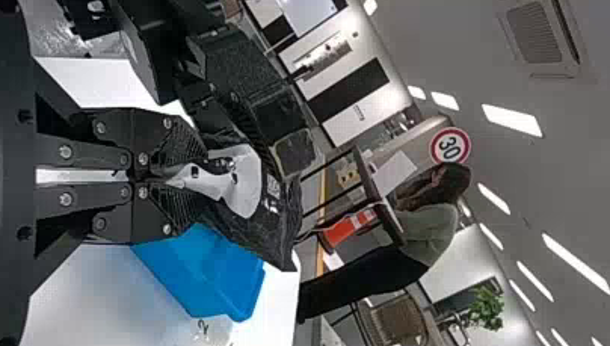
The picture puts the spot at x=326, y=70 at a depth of 22.7 ft.
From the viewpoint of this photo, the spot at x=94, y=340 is 1.0 ft away.
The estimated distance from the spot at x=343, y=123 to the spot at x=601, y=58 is 16.6 ft.
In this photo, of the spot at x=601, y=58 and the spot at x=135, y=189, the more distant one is the spot at x=601, y=58.
